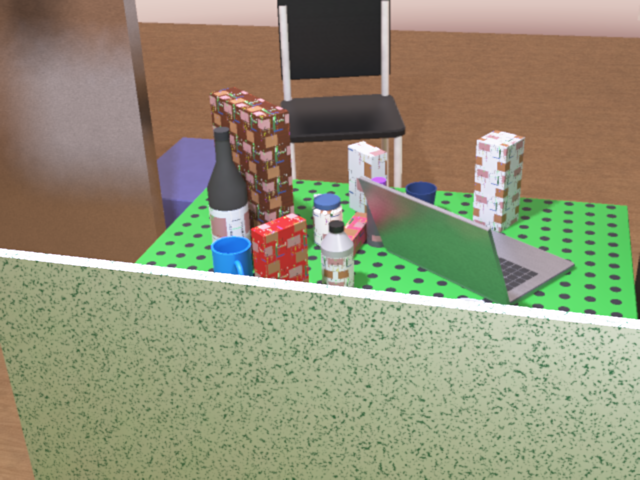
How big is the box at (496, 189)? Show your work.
Real size ≈ 20.7 cm
Endpoints: (493, 229), (501, 132)
Size in the image = √((501 - 493)² + (229 - 132)²) = 97 px
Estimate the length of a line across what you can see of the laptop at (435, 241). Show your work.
Real size ≈ 35.9 cm
Endpoints: (372, 215), (544, 286)
Size in the image = √((544 - 372)² + (286 - 215)²) = 186 px
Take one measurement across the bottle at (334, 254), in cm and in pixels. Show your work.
Real size ≈ 6.0 cm
Endpoints: (321, 254), (353, 254)
Size in the image = 353 - 321 = 32 px
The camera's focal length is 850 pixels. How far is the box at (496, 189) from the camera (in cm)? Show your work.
Depth = focal length × real size / size in the image = 850 × 20.7 / 97 = 181.4 cm
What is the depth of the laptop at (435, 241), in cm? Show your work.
Depth = focal length × real size / size in the image = 850 × 35.9 / 186 = 164.1 cm
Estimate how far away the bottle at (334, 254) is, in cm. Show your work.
Depth = focal length × real size / size in the image = 850 × 6.0 / 32 = 159.4 cm
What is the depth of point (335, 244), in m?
1.572
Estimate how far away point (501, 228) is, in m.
1.823
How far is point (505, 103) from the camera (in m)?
4.565
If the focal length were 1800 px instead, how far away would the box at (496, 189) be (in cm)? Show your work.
Depth = focal length × real size / size in the image = 1800 × 20.7 / 97 = 384.1 cm
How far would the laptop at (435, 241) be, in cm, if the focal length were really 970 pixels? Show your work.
Depth = focal length × real size / size in the image = 970 × 35.9 / 186 = 187.2 cm
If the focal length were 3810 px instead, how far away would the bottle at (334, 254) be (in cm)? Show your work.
Depth = focal length × real size / size in the image = 3810 × 6.0 / 32 = 714.4 cm
